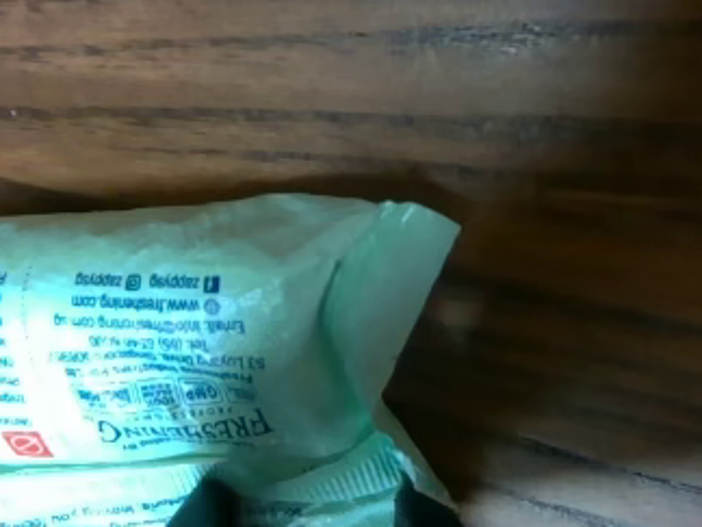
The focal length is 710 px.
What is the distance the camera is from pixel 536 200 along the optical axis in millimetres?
75

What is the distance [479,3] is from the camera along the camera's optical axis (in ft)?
0.22

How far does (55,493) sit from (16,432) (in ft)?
0.04

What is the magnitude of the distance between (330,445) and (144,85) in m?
0.05

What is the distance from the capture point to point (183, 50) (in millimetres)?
81

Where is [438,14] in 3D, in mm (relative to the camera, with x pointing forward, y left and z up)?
(69, -9, 25)

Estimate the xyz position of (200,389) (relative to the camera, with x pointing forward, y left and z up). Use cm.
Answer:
(7.8, 1.7, -1.4)

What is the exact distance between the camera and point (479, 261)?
0.264ft

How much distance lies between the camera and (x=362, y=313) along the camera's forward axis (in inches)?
2.98

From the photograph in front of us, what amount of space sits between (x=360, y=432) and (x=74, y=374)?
0.111ft

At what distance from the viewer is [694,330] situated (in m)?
0.08

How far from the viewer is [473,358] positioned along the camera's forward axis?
87 millimetres

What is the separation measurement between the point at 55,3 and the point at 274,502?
0.219 feet

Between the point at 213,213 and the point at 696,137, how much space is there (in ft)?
0.17

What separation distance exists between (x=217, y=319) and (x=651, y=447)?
0.05m

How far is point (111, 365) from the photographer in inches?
3.11

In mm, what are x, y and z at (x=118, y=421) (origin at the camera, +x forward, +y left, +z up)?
(83, 28, -19)

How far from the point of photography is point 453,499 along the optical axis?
100 millimetres
